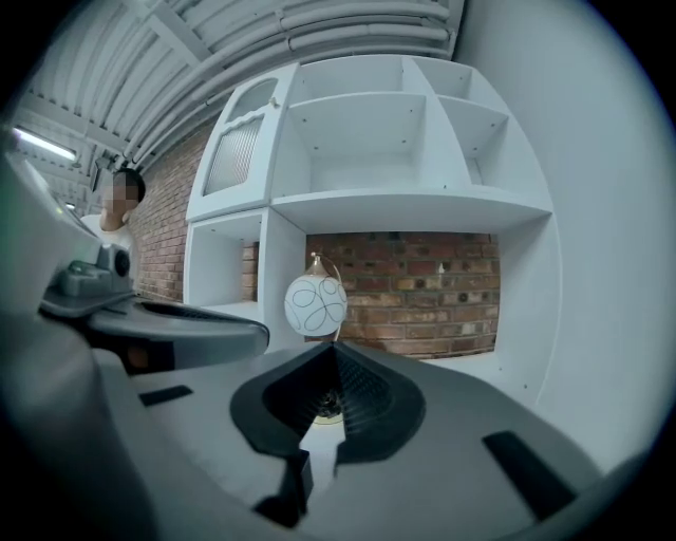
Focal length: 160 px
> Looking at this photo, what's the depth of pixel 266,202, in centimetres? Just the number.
30.2
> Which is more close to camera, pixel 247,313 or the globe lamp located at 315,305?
globe lamp located at 315,305
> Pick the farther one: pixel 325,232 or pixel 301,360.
pixel 325,232
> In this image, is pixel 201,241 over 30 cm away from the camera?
Yes.
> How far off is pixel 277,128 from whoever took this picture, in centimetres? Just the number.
30.8
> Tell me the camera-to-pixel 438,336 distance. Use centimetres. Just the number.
49.3
